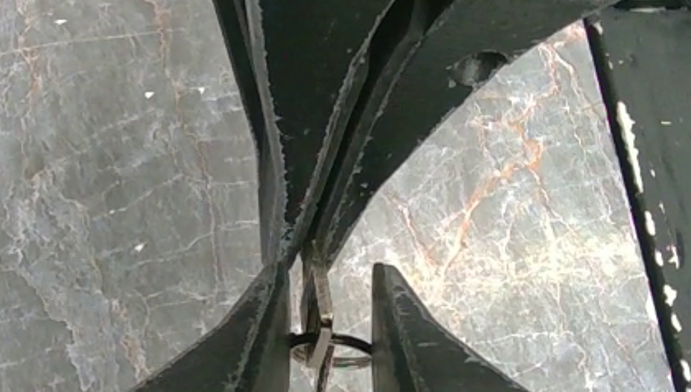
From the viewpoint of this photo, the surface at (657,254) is 325 mm away.
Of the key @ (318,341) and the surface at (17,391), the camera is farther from the surface at (17,391).
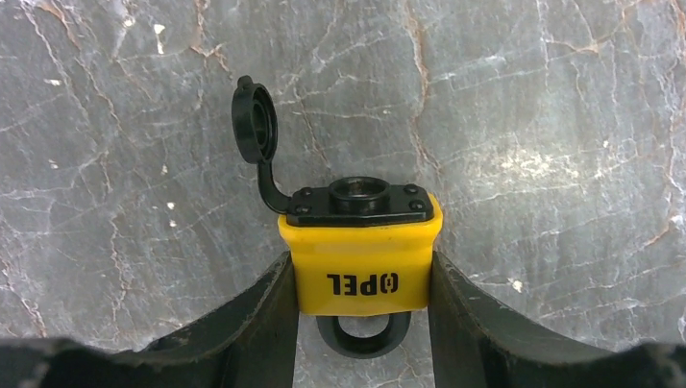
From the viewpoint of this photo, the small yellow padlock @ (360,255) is 124 mm away.
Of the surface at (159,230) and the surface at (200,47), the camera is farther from the surface at (159,230).
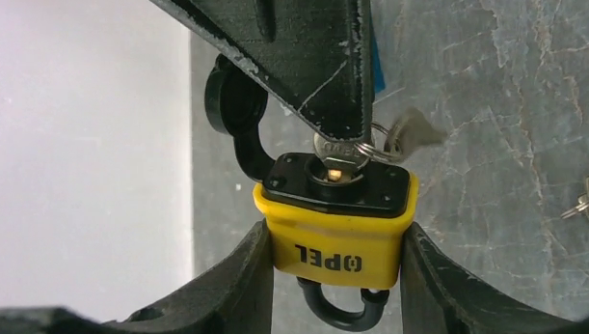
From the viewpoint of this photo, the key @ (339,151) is 120 mm away.
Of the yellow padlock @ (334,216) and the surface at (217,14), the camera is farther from the yellow padlock @ (334,216).
